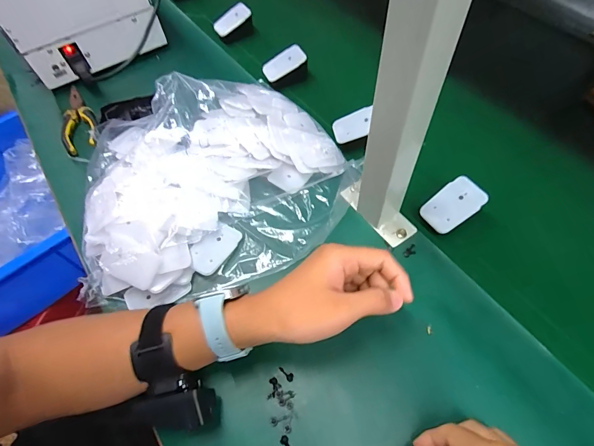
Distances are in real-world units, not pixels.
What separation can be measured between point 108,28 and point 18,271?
0.42 meters

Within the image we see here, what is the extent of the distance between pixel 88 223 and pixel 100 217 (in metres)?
0.02

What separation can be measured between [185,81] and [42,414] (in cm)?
39.8

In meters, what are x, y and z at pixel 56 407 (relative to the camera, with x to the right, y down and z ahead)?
(-0.206, 0.159, 0.308)

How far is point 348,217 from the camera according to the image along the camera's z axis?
1.451 ft

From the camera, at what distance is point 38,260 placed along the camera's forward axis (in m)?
0.60

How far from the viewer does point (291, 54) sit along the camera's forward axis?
0.57 meters

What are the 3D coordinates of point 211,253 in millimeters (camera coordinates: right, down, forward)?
(-100, 36, 421)

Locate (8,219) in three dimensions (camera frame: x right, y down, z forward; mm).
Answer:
(-538, -7, 666)

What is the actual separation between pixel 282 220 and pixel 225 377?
18.8cm

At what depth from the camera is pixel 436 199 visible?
423 mm

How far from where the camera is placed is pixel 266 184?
463 millimetres

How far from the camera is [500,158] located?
27.11 inches

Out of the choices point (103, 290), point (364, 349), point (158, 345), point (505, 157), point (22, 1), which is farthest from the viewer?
point (505, 157)

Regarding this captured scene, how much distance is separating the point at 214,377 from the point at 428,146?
589 mm

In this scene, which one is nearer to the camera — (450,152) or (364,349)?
(364,349)

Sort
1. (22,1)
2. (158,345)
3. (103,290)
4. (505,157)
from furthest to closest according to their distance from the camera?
(505,157) → (22,1) → (103,290) → (158,345)

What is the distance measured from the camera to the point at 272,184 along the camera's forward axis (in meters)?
0.46

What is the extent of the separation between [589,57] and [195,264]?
68.6 cm

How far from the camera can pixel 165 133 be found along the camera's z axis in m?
0.43

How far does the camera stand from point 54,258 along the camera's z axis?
2.024ft

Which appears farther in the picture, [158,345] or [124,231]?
[124,231]

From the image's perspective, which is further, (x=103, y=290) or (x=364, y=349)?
(x=103, y=290)
